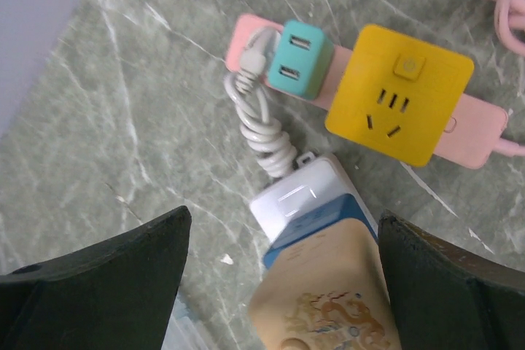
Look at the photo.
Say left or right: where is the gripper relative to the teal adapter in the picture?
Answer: left
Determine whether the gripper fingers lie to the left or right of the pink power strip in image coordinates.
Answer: left
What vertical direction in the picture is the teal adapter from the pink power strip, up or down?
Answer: up
